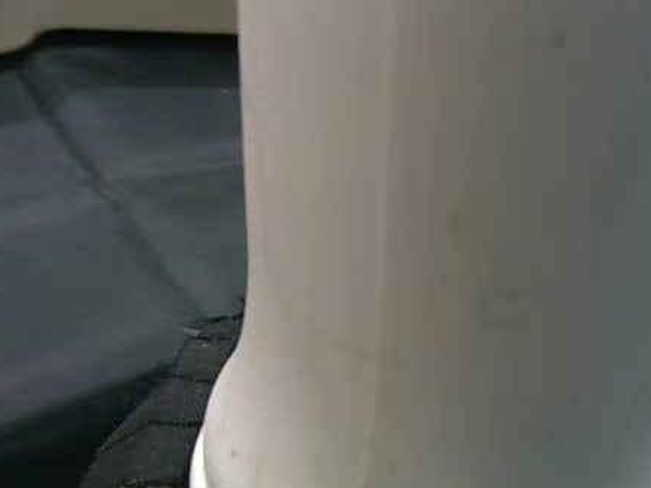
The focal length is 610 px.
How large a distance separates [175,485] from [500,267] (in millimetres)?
39

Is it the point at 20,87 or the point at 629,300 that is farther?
the point at 20,87

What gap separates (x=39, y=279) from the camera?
0.599 feet

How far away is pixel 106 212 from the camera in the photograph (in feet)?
0.70

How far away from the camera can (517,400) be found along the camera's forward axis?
0.174 ft

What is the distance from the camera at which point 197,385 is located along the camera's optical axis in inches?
2.96

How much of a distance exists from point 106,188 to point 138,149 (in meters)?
0.03

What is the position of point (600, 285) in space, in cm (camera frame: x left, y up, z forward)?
(-2.4, -0.4, 5.1)

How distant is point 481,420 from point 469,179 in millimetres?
22

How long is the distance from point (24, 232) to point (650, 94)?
0.621 feet

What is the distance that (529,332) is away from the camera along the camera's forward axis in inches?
2.03

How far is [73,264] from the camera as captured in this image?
19.1 cm

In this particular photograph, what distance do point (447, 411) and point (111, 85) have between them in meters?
0.25

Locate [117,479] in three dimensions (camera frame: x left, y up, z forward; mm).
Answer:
(21, -24, 63)

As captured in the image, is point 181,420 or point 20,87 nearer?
point 181,420

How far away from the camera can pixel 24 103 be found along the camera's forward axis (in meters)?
0.24

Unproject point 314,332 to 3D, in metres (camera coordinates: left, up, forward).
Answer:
(0.001, -0.008, 0.058)

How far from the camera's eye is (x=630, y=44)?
4.6cm

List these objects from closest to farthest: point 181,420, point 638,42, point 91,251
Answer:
point 638,42 → point 181,420 → point 91,251

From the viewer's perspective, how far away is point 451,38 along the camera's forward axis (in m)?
0.05

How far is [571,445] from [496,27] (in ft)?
0.12

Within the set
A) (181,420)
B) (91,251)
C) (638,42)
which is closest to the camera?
(638,42)
